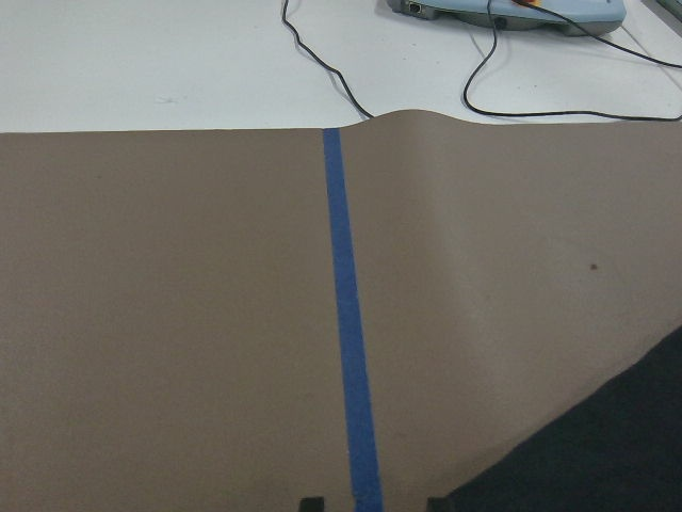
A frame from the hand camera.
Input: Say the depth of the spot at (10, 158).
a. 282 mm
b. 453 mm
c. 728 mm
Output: a. 282 mm
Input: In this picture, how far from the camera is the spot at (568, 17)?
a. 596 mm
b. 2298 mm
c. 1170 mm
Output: a. 596 mm
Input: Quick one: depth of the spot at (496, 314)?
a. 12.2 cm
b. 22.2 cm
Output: b. 22.2 cm
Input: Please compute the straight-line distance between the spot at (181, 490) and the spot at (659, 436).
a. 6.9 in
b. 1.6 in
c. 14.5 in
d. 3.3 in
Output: a. 6.9 in
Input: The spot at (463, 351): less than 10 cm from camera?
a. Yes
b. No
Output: b. No
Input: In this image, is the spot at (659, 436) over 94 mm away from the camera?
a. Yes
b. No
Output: a. Yes
